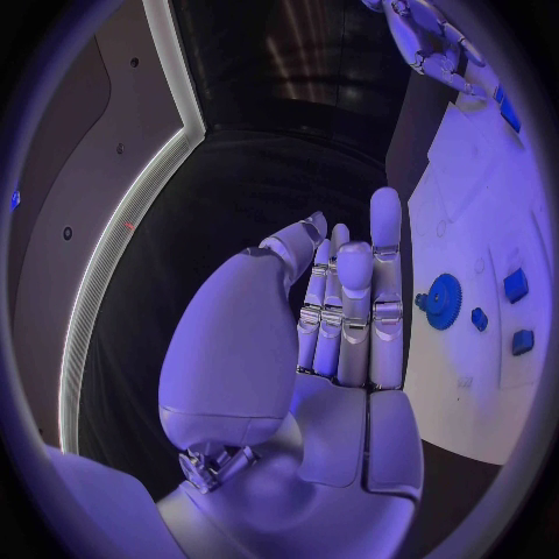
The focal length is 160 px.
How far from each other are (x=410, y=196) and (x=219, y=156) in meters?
1.314

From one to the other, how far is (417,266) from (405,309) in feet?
0.231

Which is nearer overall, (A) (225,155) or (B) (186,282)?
(B) (186,282)

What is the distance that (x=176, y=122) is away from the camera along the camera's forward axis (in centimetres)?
106.1

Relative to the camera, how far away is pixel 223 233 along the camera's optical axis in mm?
825

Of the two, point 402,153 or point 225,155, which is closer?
point 402,153

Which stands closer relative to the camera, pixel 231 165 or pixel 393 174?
pixel 393 174

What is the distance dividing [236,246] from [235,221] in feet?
0.441

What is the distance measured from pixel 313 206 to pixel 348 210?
182 millimetres

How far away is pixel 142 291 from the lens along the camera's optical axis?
2.638 ft

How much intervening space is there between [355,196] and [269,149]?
2.175 ft

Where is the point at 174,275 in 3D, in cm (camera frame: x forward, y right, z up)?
(80.1, -62.5, 2.2)

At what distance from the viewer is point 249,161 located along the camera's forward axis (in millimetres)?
982

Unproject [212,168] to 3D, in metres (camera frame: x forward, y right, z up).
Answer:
(1.051, -0.534, 0.701)

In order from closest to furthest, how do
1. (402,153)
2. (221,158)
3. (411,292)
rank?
(411,292)
(402,153)
(221,158)

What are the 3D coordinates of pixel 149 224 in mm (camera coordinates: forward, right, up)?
(1005, -1084, 370)

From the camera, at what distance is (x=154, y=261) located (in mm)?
865

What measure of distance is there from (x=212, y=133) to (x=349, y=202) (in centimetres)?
150.3

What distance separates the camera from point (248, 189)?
892 millimetres

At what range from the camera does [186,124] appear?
1110 mm

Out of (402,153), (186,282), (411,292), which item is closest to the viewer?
(411,292)

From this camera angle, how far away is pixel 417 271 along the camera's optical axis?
0.231 meters

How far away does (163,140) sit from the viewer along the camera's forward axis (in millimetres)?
1033
